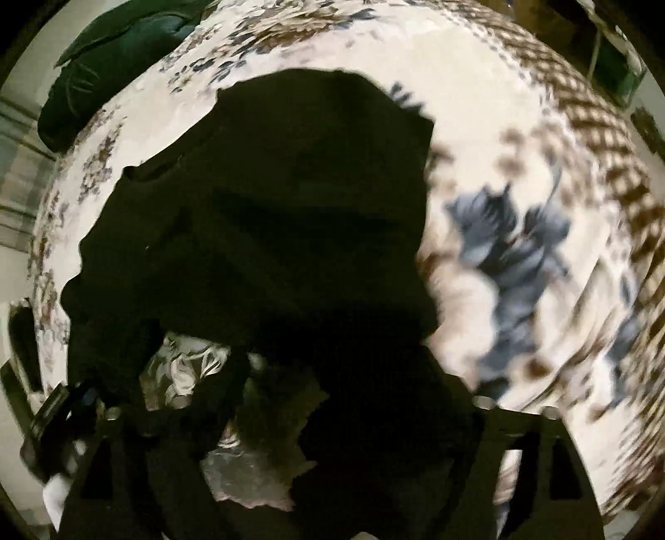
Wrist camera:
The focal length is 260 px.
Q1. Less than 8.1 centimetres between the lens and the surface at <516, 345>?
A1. No.

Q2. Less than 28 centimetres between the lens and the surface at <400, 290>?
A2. Yes.

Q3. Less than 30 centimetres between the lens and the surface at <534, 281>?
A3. Yes.

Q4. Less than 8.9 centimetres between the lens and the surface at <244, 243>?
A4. No.

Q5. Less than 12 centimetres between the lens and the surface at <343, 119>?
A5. No.

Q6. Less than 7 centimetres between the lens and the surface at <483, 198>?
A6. No.

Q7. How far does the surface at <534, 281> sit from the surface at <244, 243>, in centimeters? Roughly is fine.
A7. Approx. 22 centimetres.

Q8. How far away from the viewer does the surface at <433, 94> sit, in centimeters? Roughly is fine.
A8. Approx. 19 centimetres.

